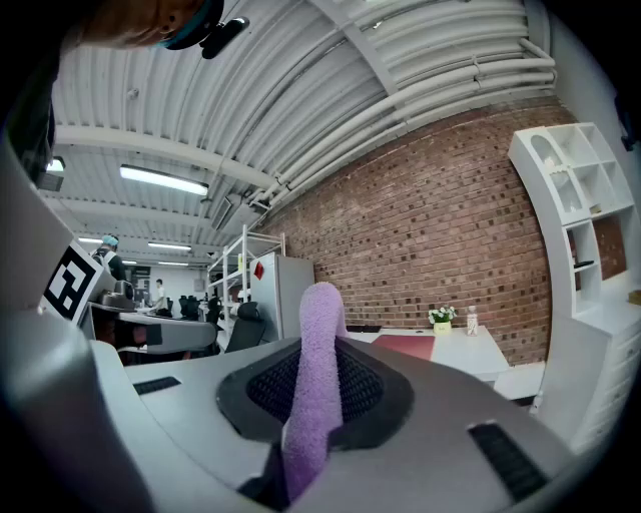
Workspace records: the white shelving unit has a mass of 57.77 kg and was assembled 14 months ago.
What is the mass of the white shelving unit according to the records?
57.77 kg
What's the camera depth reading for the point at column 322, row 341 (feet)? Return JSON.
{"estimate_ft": 0.3}
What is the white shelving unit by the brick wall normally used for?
Storing or displaying things
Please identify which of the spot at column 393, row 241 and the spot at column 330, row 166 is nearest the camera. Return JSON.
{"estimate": "spot at column 393, row 241"}
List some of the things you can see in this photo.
Purple fuzzy object, brick wall, white shelves, potted flowers, bottle, ceiling lights, pipes
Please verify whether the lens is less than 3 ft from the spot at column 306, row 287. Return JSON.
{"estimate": false}
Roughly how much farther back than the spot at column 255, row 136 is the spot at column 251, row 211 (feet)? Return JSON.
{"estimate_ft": 3.3}
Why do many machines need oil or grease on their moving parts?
It reduces friction and wear between parts that rub together.
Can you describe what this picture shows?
A wide fisheye view of an indoor workspace with a fuzzy purple object in front of a grey gripper, a brick wall, white shelves and a white ceiling with pipes.
